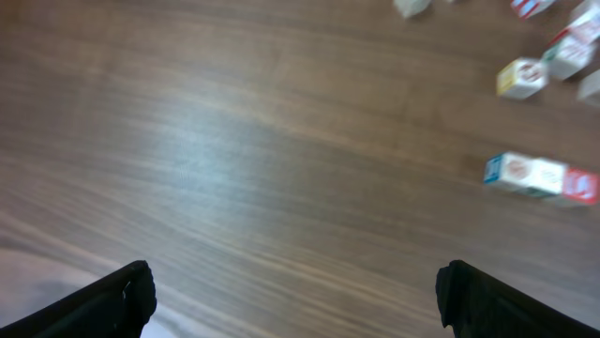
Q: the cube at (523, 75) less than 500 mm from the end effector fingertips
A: Yes
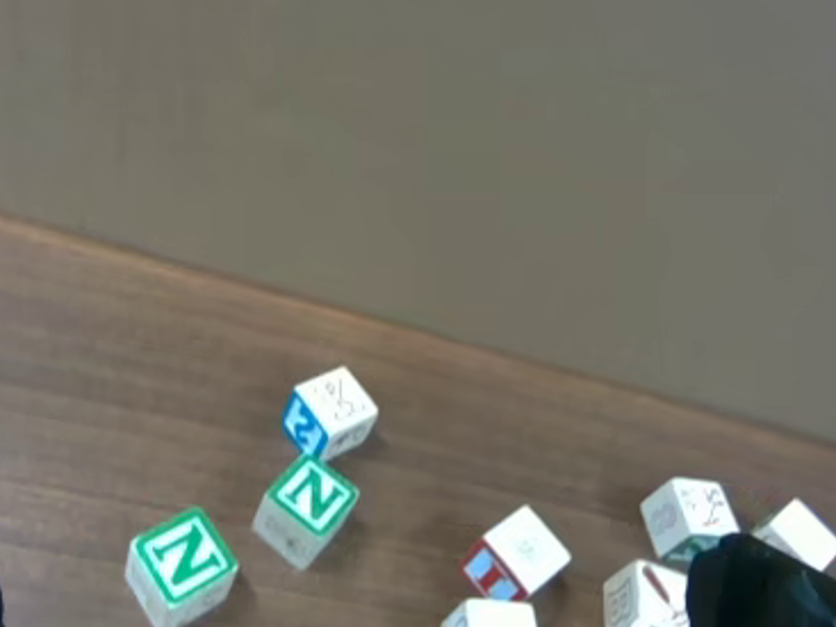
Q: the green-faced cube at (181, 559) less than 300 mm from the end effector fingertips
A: Yes
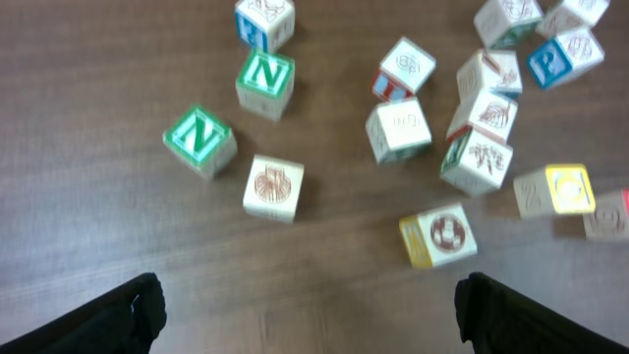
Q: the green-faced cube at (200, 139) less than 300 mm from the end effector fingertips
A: Yes
